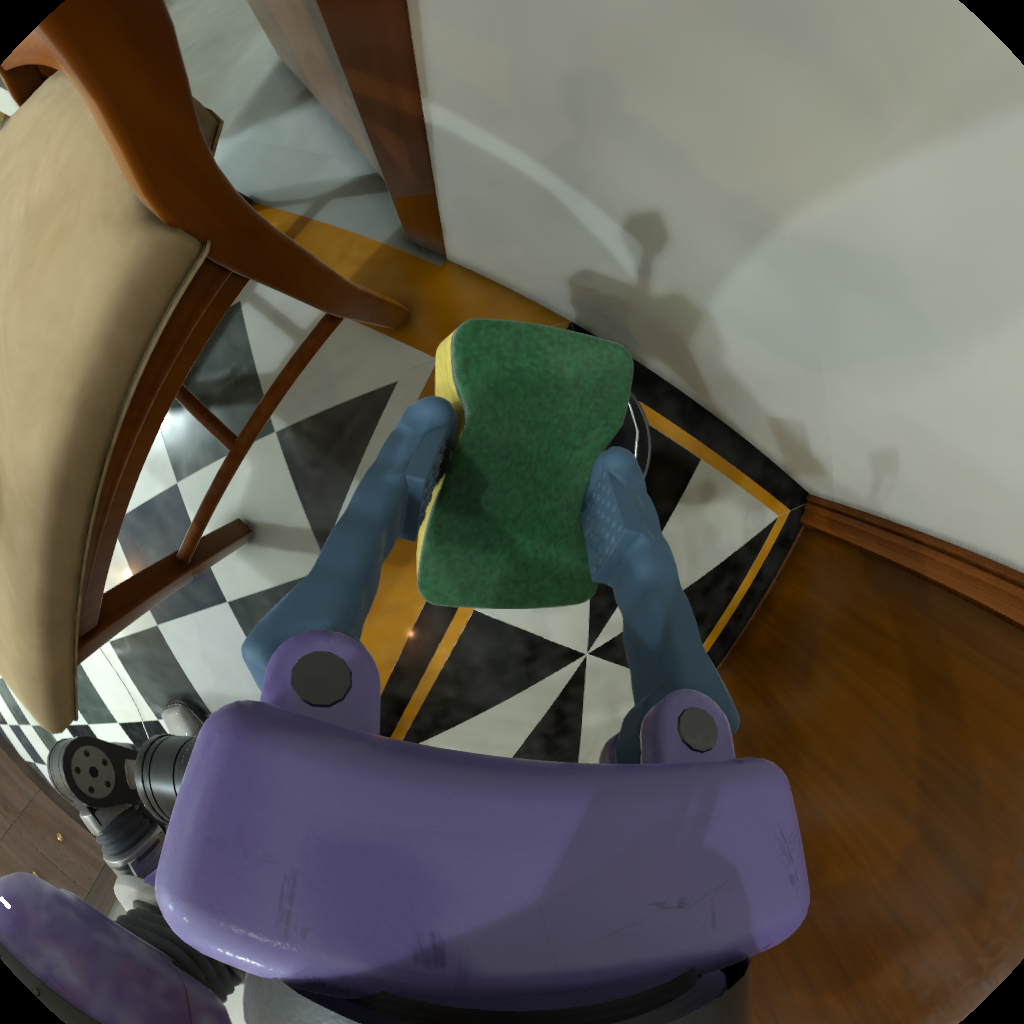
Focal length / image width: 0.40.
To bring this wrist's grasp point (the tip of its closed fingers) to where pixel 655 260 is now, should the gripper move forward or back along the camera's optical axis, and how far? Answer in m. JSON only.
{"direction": "forward", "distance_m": 0.134}

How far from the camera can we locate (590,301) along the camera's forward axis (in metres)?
0.422

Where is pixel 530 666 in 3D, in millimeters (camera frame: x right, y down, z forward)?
(31, 257, 647)

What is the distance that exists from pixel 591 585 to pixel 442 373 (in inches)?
3.48

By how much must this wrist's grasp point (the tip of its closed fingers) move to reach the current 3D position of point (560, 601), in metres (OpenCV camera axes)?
(0.014, 0.048, 0.004)

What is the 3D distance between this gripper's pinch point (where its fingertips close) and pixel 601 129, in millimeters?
200

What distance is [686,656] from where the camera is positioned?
0.254 ft

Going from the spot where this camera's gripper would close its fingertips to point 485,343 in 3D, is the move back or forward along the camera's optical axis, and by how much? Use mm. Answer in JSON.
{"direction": "back", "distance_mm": 19}

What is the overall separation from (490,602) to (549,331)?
0.091 m

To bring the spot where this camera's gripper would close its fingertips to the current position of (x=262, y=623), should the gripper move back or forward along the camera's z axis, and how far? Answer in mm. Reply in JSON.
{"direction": "back", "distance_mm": 77}

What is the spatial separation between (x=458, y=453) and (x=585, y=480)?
42 millimetres

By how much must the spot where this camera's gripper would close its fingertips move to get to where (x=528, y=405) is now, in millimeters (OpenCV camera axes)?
(2, -17, -9)

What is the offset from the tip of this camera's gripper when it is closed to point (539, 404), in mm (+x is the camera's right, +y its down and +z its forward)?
(6, -17, -8)

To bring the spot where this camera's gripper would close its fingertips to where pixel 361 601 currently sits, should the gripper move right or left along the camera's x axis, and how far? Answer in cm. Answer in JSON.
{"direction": "left", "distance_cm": 3.1}

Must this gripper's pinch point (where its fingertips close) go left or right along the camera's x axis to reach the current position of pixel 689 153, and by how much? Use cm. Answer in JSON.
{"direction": "right", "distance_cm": 8.9}

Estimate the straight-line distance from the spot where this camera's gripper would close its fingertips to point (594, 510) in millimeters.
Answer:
30

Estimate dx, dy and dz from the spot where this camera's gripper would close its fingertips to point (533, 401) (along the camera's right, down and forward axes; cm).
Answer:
(0.4, -1.8, -0.9)

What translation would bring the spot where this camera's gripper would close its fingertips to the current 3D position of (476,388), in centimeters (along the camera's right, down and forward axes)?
(-1.3, -2.0, -1.7)

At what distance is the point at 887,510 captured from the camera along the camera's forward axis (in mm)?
413

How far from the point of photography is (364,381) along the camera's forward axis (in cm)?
51.9
